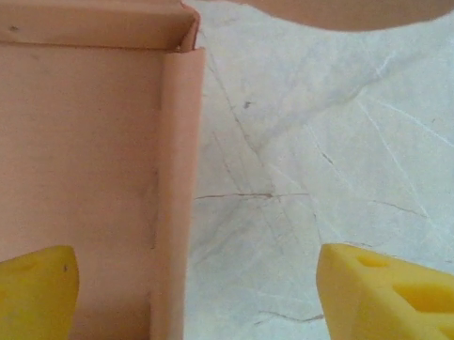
Q1. which direction should the robot hand go, and how much, to face the box @ [36, 161] straight on
Report lengths in centimeters. Positive means right and down.
A1. [-4.8, -1.5]

Q2. how much further forward from the fingertips to the box @ [36, 161]
Report lengths in centimeters.
A2. 2.5

